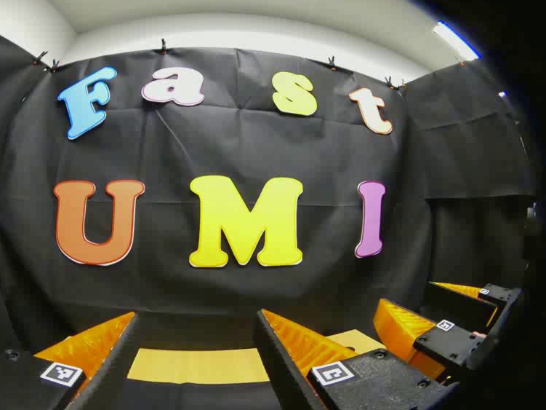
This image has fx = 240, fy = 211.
camera depth of the yellow wooden tabletop at (198, 365):
50 centimetres
the surface at (190, 166) to the yellow wooden tabletop at (198, 365) straight line:
68 centimetres
the surface at (207, 365) depth:
51 centimetres
the surface at (166, 189) camera range:
63 centimetres
